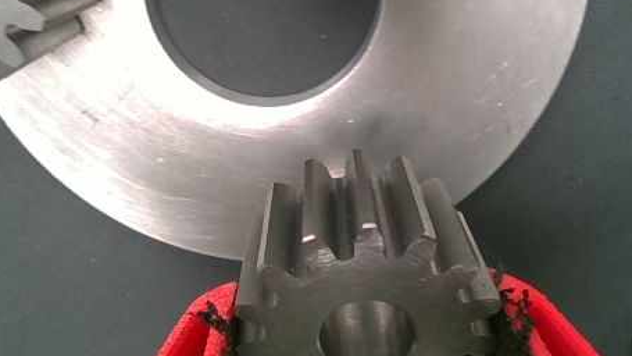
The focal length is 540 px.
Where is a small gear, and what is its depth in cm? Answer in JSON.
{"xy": [392, 239], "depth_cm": 8.0}
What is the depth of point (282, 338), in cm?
8.2
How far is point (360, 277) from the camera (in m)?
0.078
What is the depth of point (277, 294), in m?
0.080
